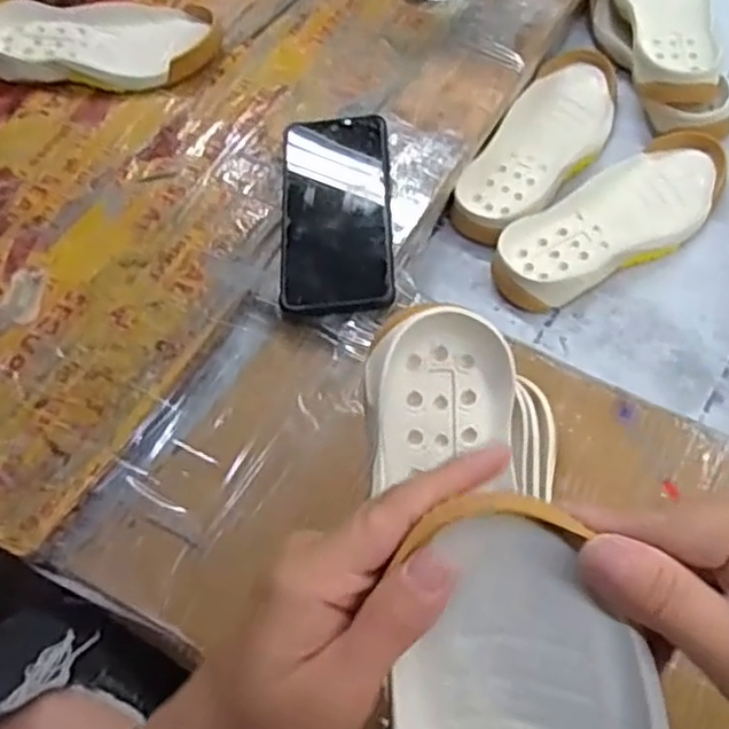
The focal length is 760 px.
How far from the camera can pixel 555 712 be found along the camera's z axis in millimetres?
238

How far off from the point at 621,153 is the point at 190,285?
1.202ft

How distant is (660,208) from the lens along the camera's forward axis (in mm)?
569

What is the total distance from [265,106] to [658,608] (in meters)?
0.554

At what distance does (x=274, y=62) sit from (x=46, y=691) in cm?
50.4

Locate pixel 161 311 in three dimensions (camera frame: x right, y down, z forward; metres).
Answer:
(-0.140, -0.038, 0.572)

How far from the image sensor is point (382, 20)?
67.8 centimetres

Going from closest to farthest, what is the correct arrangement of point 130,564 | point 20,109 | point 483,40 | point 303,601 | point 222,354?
point 303,601
point 130,564
point 222,354
point 483,40
point 20,109

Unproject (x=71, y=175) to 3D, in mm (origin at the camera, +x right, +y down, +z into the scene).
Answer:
(-229, -152, 653)

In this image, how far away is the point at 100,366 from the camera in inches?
21.92

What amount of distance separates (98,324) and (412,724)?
414mm

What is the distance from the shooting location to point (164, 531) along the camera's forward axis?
1.638 feet

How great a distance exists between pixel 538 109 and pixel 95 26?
401 mm

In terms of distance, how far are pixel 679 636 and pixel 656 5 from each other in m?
0.607

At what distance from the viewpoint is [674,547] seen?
0.694ft

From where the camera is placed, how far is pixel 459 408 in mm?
377

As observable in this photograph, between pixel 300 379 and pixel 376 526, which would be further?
pixel 300 379

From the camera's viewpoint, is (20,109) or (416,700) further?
(20,109)

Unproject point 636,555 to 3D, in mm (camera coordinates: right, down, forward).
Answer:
(78, 55, 210)

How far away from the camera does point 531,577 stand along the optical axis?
23.5cm

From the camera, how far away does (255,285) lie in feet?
1.841

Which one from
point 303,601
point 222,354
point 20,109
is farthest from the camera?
point 20,109

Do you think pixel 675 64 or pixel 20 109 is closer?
pixel 675 64
